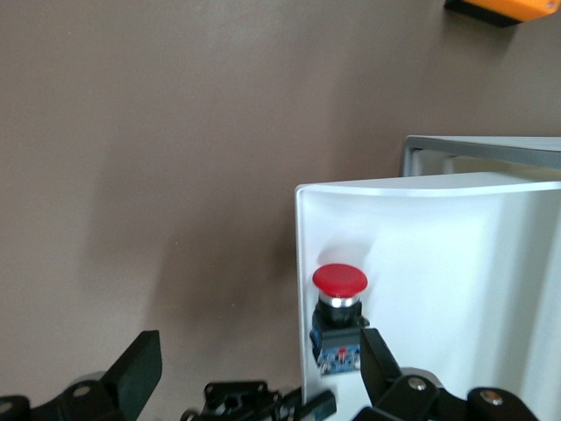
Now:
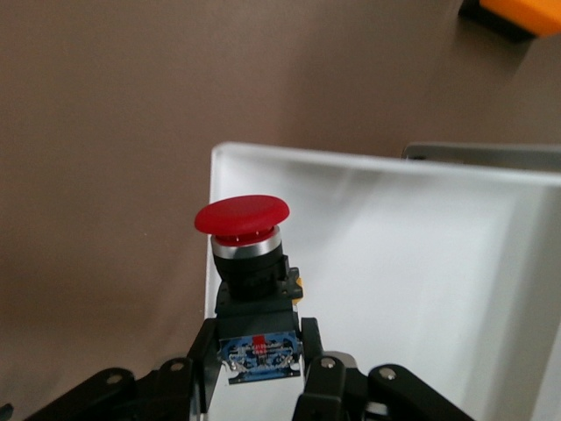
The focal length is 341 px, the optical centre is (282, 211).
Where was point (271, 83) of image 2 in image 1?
[275, 95]
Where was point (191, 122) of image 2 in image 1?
[207, 139]
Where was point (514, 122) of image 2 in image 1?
[507, 102]
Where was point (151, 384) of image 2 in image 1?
on the gripper
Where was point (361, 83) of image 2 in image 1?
[358, 84]
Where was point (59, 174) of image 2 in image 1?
[97, 198]
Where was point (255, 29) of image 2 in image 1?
[255, 48]
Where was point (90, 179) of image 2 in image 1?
[125, 200]
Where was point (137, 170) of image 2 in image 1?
[164, 187]
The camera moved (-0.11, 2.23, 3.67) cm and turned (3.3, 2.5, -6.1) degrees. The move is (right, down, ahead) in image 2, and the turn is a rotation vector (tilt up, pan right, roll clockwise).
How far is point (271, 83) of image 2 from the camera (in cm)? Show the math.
Match in image 1: (275, 95)
Lens distortion: small
Corrected for the turn = (275, 95) rotated by (-3.3, -2.5, 6.1) degrees = (272, 116)
Shift in y = 116 - 83 = 33 px
Pixels from centre = 116 - 211 = -95 px
Depth = (focal length · move down - pixels from centre · move ahead) / shift = (341 · 2.23 - (-95) · 3.67) / 33 = (760.43 - (-348.65)) / 33 = 1109.08 / 33 = 33.6 cm
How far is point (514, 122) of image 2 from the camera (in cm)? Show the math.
Match in image 1: (507, 102)
Lens distortion: small
Corrected for the turn = (507, 102) rotated by (-3.3, -2.5, 6.1) degrees = (492, 148)
Shift in y = 148 - 122 = 26 px
Pixels from centre = 148 - 211 = -63 px
Depth = (focal length · move down - pixels from centre · move ahead) / shift = (341 · 2.23 - (-63) · 3.67) / 26 = (760.43 - (-231.21)) / 26 = 991.64 / 26 = 38.1 cm
